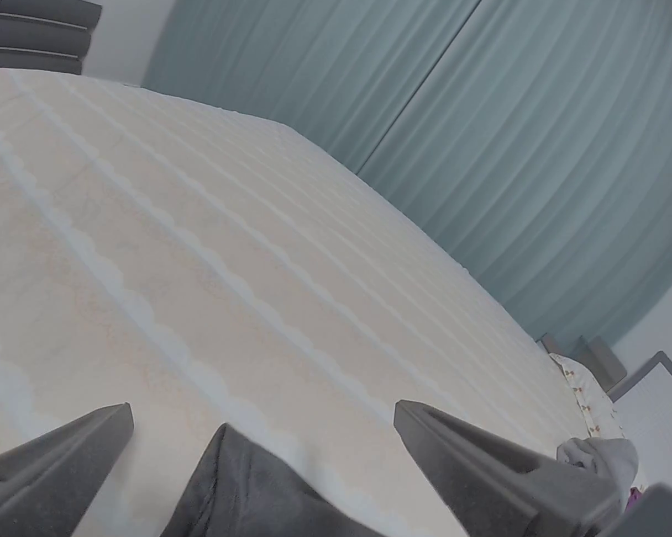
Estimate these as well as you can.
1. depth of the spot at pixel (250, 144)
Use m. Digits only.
0.534
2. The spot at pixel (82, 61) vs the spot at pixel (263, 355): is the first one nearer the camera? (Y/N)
N
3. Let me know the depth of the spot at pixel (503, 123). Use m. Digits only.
1.158
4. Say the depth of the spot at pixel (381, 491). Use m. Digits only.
0.152
